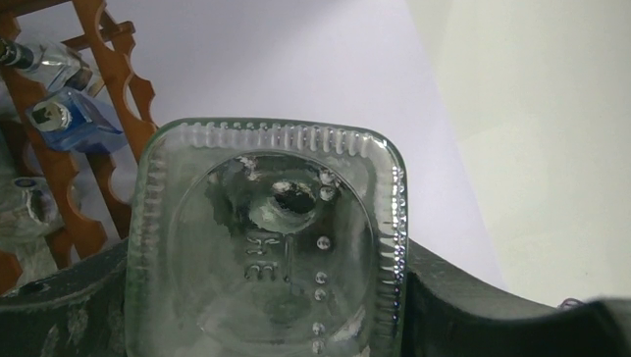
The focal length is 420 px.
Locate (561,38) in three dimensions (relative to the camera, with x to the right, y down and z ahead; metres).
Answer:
(0.603, -0.344, 1.045)

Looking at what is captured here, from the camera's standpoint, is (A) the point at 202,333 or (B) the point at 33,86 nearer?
(A) the point at 202,333

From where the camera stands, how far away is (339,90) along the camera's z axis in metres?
0.94

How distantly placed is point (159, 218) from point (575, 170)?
1.16 metres

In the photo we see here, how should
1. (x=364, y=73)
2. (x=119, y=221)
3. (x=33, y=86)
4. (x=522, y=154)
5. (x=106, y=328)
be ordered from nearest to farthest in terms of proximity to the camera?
(x=106, y=328)
(x=33, y=86)
(x=119, y=221)
(x=364, y=73)
(x=522, y=154)

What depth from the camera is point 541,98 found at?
3.387ft

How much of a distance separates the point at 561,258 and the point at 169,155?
3.742 feet

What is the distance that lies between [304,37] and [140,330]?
3.025ft

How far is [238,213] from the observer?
9.1cm

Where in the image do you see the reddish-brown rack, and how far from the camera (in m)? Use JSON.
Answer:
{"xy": [117, 61], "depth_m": 0.523}

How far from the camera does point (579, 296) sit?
1.03m

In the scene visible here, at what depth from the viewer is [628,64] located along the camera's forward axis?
3.511 feet

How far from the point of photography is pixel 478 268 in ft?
3.20

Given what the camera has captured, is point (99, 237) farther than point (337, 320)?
Yes

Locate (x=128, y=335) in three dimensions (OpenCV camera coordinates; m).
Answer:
(-0.037, 0.031, 0.082)

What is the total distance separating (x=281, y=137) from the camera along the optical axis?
0.299 ft

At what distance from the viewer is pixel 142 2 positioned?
875 mm
